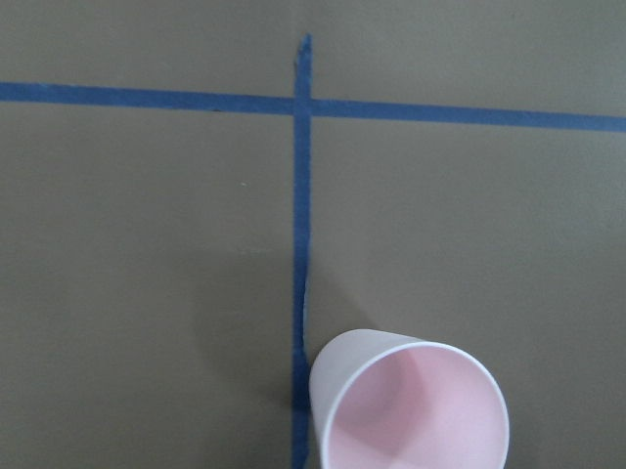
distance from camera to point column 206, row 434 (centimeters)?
24.5 centimeters
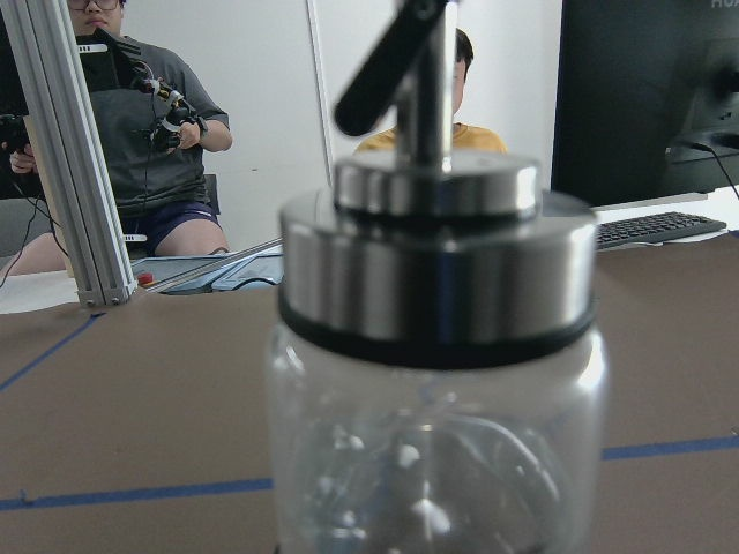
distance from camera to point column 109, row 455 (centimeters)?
36.5 centimeters
